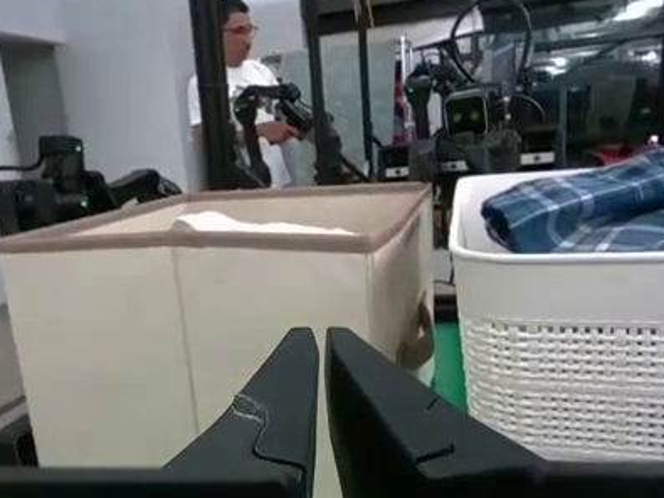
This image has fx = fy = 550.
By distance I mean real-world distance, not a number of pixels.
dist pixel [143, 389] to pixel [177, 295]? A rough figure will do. ~8 centimeters
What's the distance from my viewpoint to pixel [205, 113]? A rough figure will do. ~73 centimeters
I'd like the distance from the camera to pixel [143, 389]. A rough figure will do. ~38 centimeters
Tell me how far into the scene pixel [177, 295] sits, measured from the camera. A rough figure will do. ~36 centimeters
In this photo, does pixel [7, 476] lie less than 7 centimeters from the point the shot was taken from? yes
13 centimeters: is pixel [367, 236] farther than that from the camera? yes
